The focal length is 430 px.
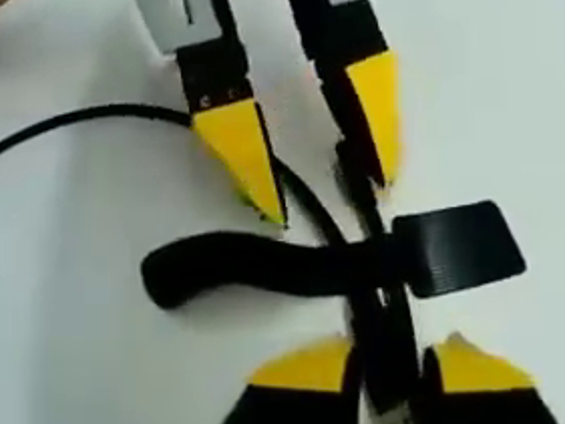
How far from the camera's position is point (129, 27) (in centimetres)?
27.2

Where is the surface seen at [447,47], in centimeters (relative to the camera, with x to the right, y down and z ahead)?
(9.7, -9.9, 22.6)

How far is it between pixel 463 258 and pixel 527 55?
15.8cm

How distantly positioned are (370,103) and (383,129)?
0.011 meters

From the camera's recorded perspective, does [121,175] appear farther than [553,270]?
Yes

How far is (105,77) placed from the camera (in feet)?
0.782

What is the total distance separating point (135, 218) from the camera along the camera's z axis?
175 millimetres

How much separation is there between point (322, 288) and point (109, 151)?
0.414ft

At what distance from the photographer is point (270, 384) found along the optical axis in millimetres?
89

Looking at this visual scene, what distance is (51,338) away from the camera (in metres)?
0.145

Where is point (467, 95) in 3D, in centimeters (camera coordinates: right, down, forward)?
(9.5, -6.0, 19.9)

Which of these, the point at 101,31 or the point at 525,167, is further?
the point at 101,31

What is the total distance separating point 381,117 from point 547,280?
89 millimetres

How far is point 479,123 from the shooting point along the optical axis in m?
0.186

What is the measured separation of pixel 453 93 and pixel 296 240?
0.116 meters

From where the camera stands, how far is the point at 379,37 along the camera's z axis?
0.139 meters

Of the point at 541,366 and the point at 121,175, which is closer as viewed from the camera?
the point at 541,366

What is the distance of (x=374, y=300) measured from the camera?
0.462ft

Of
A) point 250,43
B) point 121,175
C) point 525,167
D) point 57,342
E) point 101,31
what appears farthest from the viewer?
point 101,31

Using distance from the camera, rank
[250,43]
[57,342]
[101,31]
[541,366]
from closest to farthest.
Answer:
1. [541,366]
2. [57,342]
3. [250,43]
4. [101,31]

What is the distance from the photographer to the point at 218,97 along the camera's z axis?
5.30 inches

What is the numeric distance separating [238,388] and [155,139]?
124mm

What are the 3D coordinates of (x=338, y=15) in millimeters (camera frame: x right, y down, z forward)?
(18, -68, 136)
